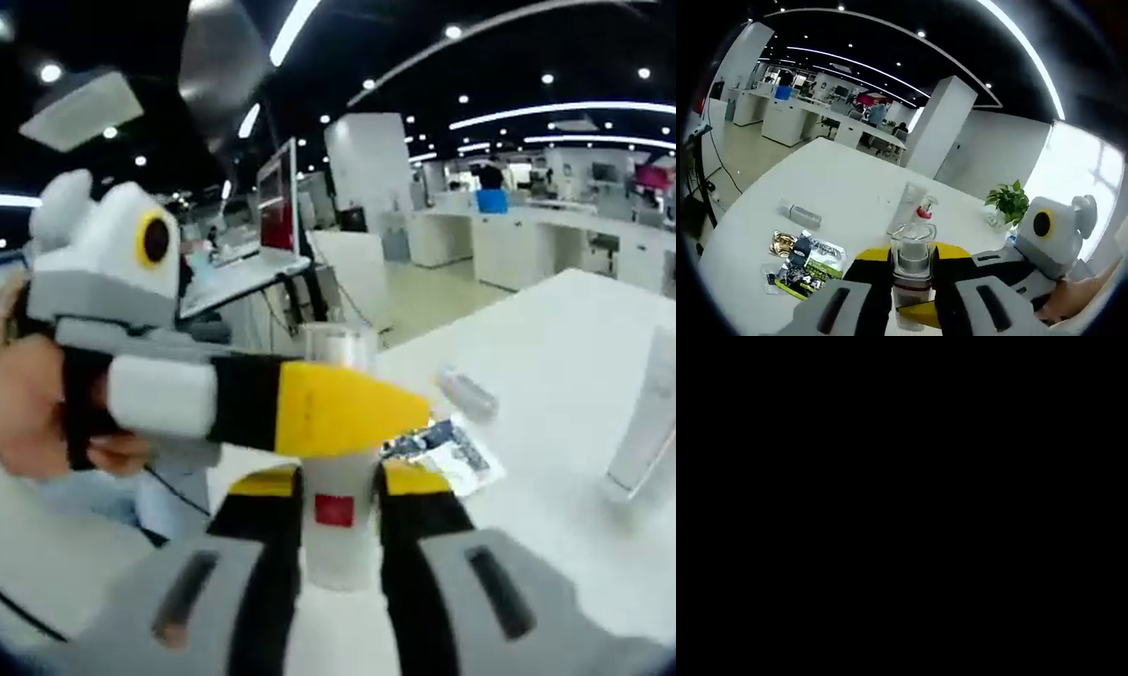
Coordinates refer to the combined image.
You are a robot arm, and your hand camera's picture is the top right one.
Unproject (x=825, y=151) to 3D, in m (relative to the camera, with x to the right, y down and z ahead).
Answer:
(-0.468, -0.143, 0.716)

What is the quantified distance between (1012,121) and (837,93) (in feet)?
18.460

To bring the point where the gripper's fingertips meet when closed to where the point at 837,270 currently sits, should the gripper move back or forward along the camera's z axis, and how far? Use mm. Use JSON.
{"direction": "forward", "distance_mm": 100}

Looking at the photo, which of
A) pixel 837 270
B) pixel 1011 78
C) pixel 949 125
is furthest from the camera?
pixel 949 125

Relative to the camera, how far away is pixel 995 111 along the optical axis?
283.3 cm

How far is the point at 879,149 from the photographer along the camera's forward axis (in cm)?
350.8

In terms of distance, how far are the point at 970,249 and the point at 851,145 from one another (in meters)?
2.194

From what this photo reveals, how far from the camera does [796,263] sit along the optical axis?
180mm

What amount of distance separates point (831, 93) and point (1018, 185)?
6.248 metres

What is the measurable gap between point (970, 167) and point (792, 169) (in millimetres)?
3167

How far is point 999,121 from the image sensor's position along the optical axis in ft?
8.743

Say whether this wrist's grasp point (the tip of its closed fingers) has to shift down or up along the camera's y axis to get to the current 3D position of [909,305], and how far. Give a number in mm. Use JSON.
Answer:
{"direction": "down", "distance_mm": 53}

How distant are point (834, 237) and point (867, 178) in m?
0.419

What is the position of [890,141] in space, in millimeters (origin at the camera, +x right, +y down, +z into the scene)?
(-338, -594, 2414)

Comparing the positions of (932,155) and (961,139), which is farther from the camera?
(961,139)

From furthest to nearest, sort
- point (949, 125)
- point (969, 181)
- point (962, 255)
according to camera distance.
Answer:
point (969, 181) > point (949, 125) > point (962, 255)

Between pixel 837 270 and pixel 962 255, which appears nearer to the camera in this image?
pixel 962 255

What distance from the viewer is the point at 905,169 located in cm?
115.5

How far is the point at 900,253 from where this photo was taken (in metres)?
0.094

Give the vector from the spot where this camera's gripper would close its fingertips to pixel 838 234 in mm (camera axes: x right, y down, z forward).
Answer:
(-175, 89, 191)

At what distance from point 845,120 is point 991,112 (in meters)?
3.210

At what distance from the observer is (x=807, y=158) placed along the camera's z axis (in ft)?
1.798

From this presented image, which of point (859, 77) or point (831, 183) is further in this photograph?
point (859, 77)

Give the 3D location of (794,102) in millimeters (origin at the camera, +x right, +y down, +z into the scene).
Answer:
(-2127, -1370, 1818)

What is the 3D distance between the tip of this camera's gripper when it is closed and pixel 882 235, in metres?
0.306

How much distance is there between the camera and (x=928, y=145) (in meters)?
2.814

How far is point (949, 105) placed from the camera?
2.558 metres
